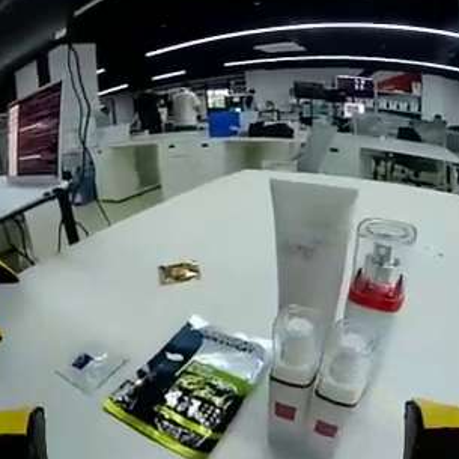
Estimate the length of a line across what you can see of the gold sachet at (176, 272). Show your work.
Physical span: about 6.8 cm
Edge pixels: (158, 276), (199, 268)
Span in the image = sqrt((199 - 158)^2 + (276 - 268)^2) = 42 px
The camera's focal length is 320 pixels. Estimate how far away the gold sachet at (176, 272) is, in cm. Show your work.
Distance = focal length * physical span / span in the image = 320 * 6.8 / 42 = 51.8 cm
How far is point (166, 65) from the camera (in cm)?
503.9
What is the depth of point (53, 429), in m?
0.243
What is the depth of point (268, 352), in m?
0.328
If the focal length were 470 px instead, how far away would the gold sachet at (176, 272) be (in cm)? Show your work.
Distance = focal length * physical span / span in the image = 470 * 6.8 / 42 = 76.1 cm
